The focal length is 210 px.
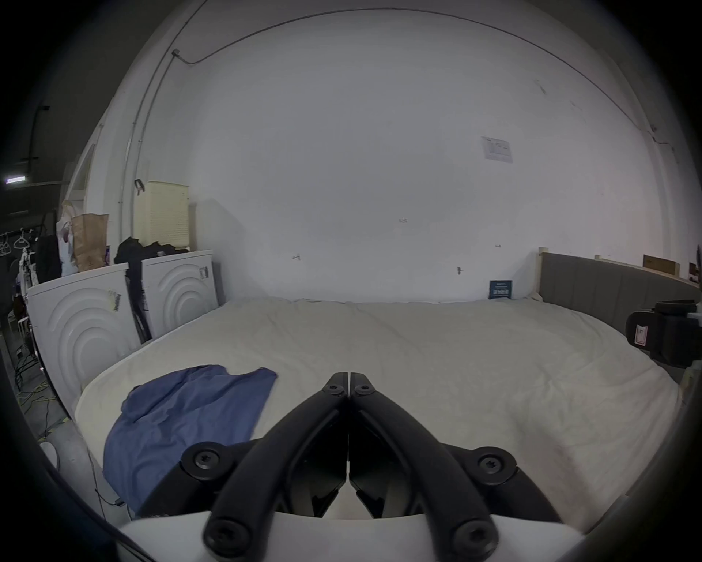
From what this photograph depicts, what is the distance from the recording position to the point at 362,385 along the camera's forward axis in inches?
3.69

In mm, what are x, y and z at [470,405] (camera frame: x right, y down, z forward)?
(255, 265, 350)

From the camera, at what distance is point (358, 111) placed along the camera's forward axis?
3.297 ft

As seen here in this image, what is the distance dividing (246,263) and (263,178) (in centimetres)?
57.8

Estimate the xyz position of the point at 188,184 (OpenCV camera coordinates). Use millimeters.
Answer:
(-1332, -803, 1243)

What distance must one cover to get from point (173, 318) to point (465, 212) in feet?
5.722

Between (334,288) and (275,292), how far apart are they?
1.309 ft

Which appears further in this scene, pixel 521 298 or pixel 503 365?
pixel 521 298

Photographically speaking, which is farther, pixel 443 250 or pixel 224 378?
pixel 443 250

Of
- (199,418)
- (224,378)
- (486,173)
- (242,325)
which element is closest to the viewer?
(199,418)

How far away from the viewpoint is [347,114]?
1.017 m

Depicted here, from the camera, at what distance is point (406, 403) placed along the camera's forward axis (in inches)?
15.27

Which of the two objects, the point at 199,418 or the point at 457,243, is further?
the point at 457,243

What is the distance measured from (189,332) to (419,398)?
0.882 metres

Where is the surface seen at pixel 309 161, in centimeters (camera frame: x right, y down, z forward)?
(-25.1, -72.8, 111.2)

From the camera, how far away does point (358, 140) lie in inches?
41.34

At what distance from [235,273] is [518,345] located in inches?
63.41

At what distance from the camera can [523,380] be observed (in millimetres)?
375

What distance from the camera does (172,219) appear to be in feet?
3.319

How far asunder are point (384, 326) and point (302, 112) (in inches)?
54.50

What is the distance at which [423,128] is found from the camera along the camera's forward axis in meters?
0.981

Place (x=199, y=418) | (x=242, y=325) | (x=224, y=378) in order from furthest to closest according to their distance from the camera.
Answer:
(x=242, y=325), (x=224, y=378), (x=199, y=418)

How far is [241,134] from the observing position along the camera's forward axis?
1116mm
